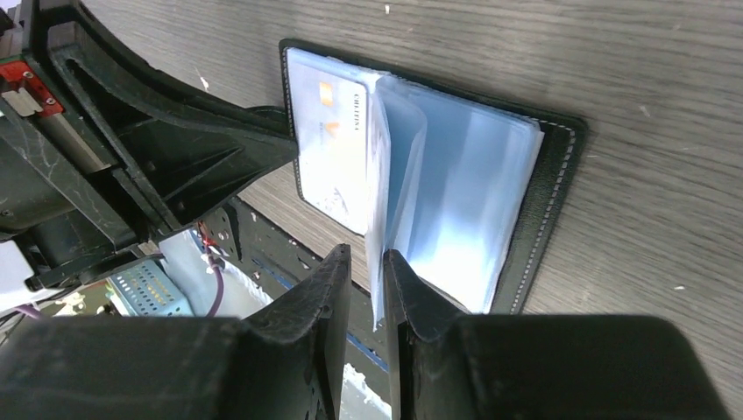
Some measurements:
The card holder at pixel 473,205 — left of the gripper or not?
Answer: Nope
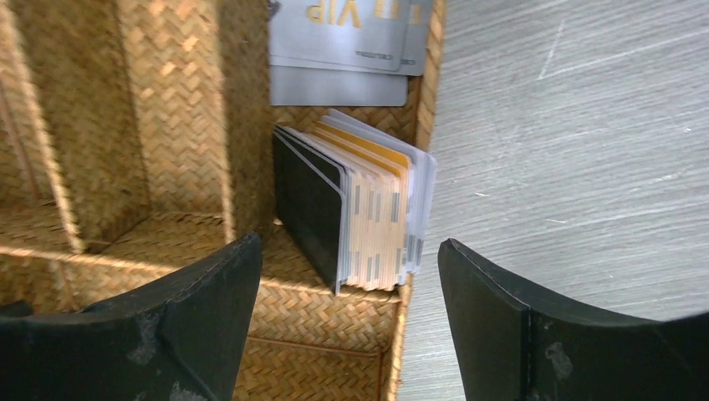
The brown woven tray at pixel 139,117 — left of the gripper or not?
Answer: Yep
